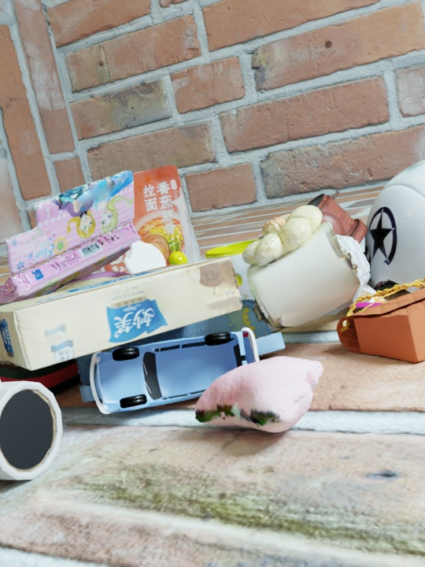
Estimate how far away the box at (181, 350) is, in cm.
74.7
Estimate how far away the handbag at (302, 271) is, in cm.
77.7
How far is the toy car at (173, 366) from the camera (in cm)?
66.0
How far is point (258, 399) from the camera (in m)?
0.539
